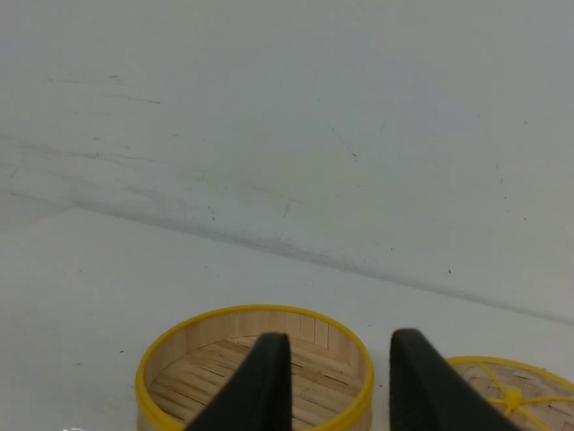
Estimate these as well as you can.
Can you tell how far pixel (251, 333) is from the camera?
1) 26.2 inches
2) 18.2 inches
1) 26.2 inches
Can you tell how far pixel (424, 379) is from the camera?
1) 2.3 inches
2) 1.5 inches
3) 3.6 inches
3) 3.6 inches
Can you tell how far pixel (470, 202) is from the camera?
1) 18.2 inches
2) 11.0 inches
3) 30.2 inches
3) 30.2 inches
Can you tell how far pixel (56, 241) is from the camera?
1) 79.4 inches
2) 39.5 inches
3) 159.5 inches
2) 39.5 inches
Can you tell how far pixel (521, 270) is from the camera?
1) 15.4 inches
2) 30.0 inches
2) 30.0 inches
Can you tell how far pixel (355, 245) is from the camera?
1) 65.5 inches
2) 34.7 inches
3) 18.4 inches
2) 34.7 inches
